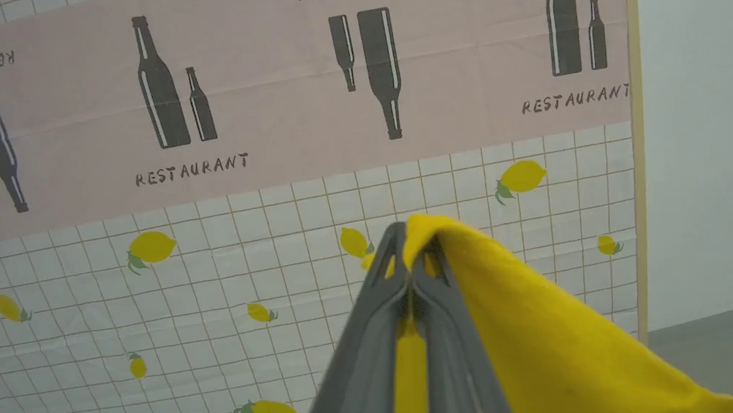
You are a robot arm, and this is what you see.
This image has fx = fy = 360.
quick q: the point at <669, 212> farther from cam than the lemon-print screen at <225, 272>? (Y/N) -> Y
How far back from the lens is the point at <401, 11>? Measure in centimetres. -> 49.3cm
From the camera, how far is the point at <444, 109>? Measure in centimetres. -> 51.8cm
How far is the lemon-print screen at <225, 272> from the point at <328, 227>? Measure in centimetres. -> 18.1cm
